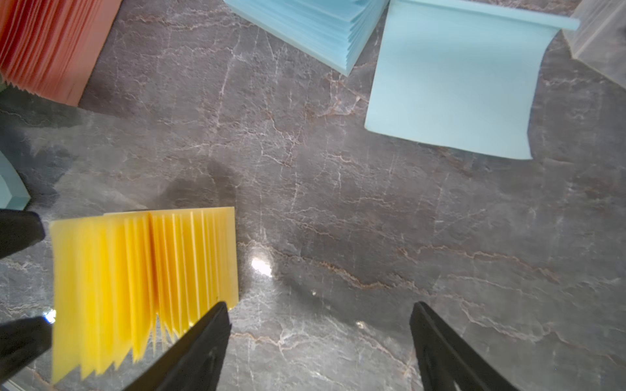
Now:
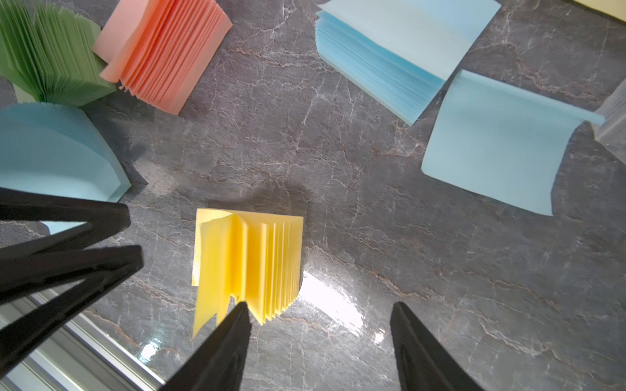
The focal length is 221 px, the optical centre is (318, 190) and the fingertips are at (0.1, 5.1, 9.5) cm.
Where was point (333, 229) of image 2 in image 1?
[270, 216]
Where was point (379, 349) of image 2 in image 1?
[343, 359]
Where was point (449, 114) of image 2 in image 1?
[390, 53]
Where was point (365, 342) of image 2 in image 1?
[325, 352]
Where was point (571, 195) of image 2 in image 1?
[553, 131]
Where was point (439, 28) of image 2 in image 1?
out of view
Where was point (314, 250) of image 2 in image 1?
[251, 246]
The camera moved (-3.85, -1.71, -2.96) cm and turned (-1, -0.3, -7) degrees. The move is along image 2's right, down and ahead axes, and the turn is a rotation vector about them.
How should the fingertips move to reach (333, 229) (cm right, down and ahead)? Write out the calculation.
In image 1: (270, 216)
Lens distortion: small
Corrected for the turn = (270, 216) rotated by (1, 0.3, 7) degrees = (269, 206)
Disparity in x = 269 - 333 = -64 px
Pixels from centre = 269 - 318 = -49 px
Depth = (focal length * move right - pixels from centre * move ahead) / disparity = (221 * (-3.85) - (-49) * (-2.96)) / (-64) = (-850.85 - 145.04) / (-64) = -995.89 / (-64) = 15.6 cm
Right of the camera ≈ 1.0 cm
Down from the camera ≈ 2.6 cm
From the fingertips = (right, down, depth) - fingertips = (1.0, 2.6, 15.6) - (0.1, 5.1, 9.5) = (0.9, -2.5, 6.1) cm
Is that point where the fingertips would close? no
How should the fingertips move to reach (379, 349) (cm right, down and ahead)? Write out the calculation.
In image 1: (343, 359)
Lens distortion: small
Corrected for the turn = (343, 359) rotated by (1, 0.3, 7) degrees = (324, 355)
Disparity in x = 324 - 379 = -55 px
Pixels from centre = 324 - 318 = 6 px
Depth = (focal length * move right - pixels from centre * move ahead) / disparity = (221 * (-3.85) - 6 * (-2.96)) / (-55) = (-850.85 - (-17.76)) / (-55) = -833.09 / (-55) = 15.1 cm
Right of the camera ≈ 4.2 cm
Down from the camera ≈ 10.2 cm
From the fingertips = (right, down, depth) - fingertips = (4.2, 10.2, 15.1) - (0.1, 5.1, 9.5) = (4.1, 5.1, 5.6) cm
Is that point where the fingertips would close? no
